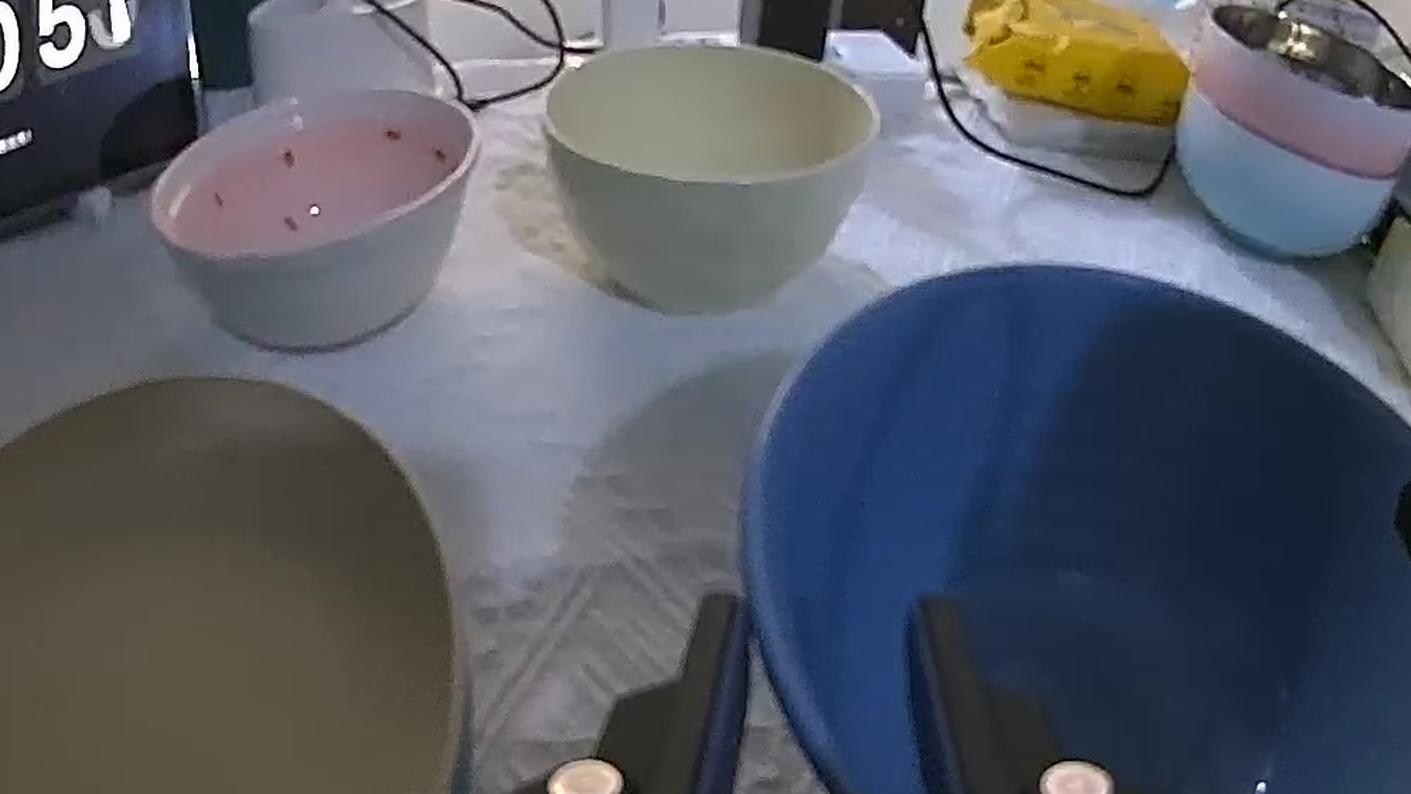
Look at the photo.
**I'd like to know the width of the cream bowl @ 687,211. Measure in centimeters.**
Probably around 9.9 cm.

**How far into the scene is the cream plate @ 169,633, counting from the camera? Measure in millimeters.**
Close to 173 mm.

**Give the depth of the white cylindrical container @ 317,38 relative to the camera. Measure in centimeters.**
It's about 32.5 cm away.

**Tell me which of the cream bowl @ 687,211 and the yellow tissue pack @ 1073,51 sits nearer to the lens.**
The cream bowl, by the look of it.

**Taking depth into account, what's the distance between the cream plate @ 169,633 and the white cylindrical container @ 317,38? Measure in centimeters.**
28.0 cm

